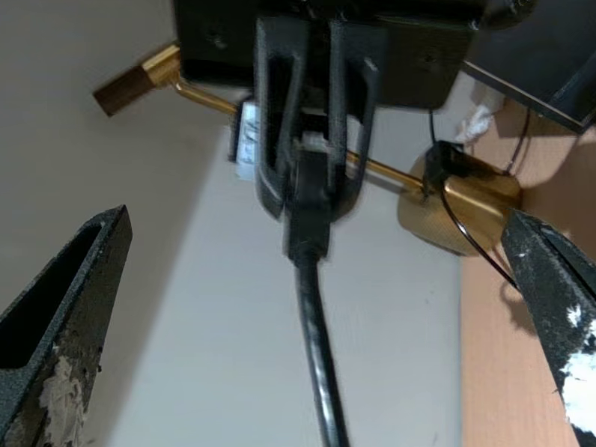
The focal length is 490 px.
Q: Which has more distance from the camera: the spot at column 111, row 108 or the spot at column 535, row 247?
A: spot at column 111, row 108
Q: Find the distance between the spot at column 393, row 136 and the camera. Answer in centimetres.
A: 79
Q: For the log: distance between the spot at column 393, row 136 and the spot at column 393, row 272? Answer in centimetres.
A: 25
